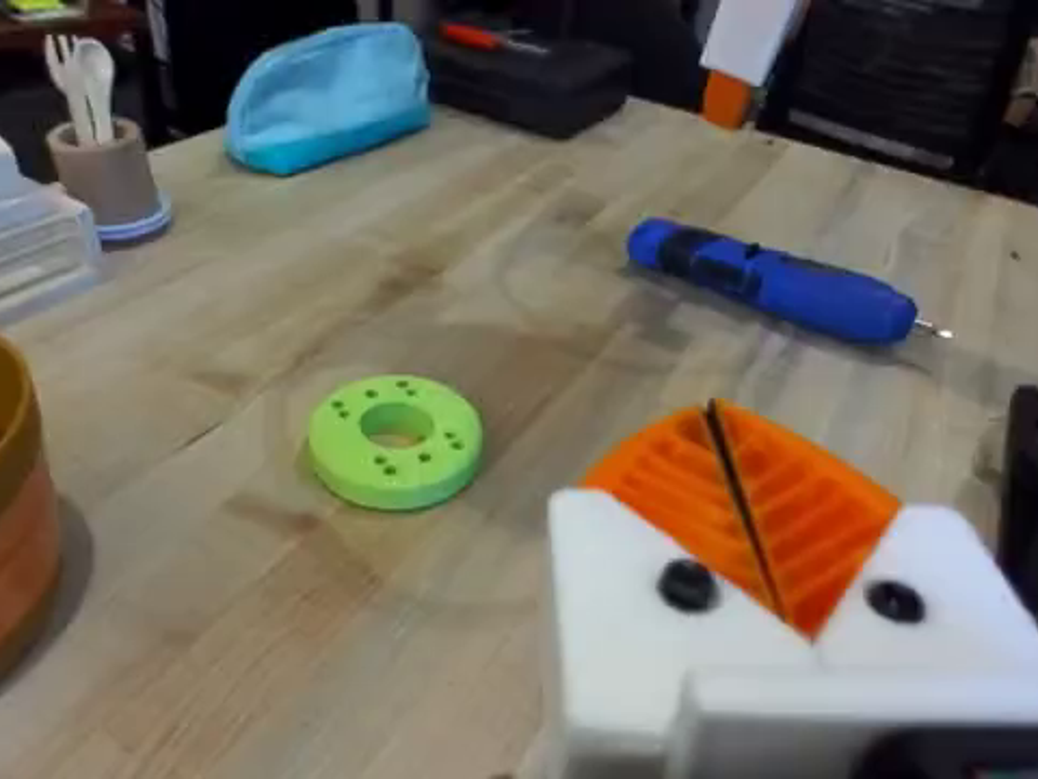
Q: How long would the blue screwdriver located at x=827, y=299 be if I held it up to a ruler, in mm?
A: ~245 millimetres.
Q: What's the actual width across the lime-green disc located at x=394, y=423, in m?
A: ~0.085 metres.
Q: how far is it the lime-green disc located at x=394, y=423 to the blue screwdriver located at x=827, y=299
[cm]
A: ~30.5 centimetres.
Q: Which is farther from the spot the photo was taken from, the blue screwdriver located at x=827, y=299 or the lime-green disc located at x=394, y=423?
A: The blue screwdriver.
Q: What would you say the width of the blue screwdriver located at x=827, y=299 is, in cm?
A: ~4.1 centimetres.
